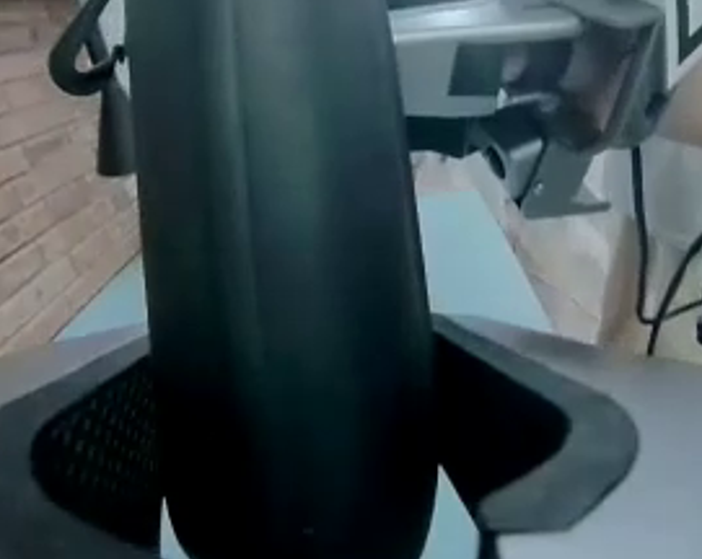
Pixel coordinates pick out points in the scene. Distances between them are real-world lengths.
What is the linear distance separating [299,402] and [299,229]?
0.114 ft

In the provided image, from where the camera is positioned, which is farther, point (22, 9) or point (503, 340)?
point (22, 9)

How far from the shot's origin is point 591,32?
0.316 feet

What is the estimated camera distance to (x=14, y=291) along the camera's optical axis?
56.3 centimetres

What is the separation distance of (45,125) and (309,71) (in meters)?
0.836

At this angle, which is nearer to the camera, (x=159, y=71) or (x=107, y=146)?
(x=159, y=71)

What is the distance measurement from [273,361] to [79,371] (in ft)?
0.137

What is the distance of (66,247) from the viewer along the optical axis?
2.222 ft

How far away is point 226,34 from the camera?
59mm

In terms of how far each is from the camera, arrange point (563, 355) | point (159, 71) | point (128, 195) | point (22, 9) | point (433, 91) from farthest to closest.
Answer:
point (128, 195)
point (22, 9)
point (433, 91)
point (563, 355)
point (159, 71)

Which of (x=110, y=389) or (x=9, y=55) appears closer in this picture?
(x=110, y=389)

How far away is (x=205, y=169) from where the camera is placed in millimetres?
67

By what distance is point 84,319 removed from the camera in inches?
27.15

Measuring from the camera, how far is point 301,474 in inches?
3.42

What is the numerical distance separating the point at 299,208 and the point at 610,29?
0.362 ft

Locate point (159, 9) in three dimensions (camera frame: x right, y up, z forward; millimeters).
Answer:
(-39, 53, 60)

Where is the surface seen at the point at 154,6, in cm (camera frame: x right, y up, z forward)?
(-4.1, 5.4, 6.0)

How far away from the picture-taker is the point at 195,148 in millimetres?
66

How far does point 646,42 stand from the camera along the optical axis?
0.092m

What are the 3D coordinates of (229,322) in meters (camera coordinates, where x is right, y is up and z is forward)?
(-0.022, -0.009, 0.074)

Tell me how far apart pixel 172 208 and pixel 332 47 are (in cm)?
4.6

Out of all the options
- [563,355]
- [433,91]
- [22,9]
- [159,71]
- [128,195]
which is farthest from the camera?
[128,195]
